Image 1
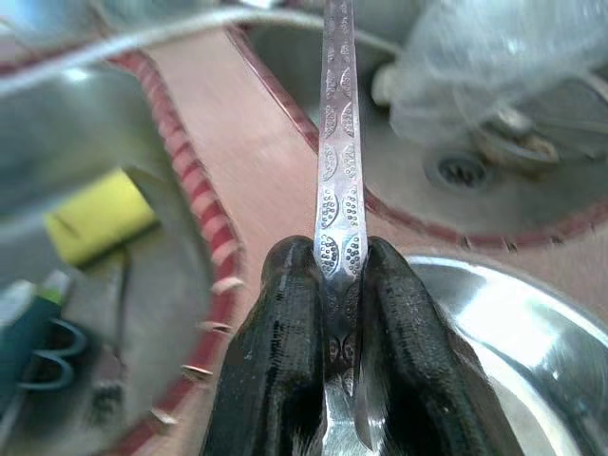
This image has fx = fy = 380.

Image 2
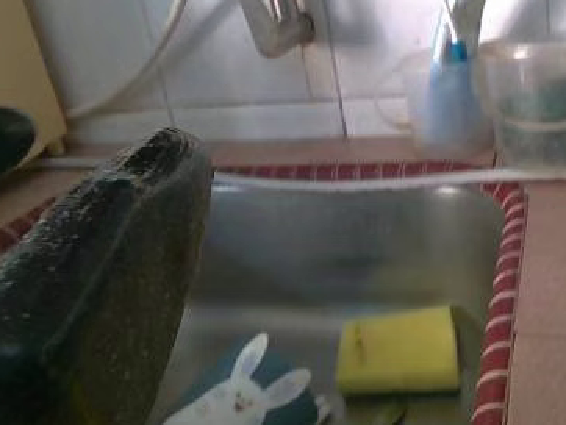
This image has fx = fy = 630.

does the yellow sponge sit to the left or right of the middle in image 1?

Left

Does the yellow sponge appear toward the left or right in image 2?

Right

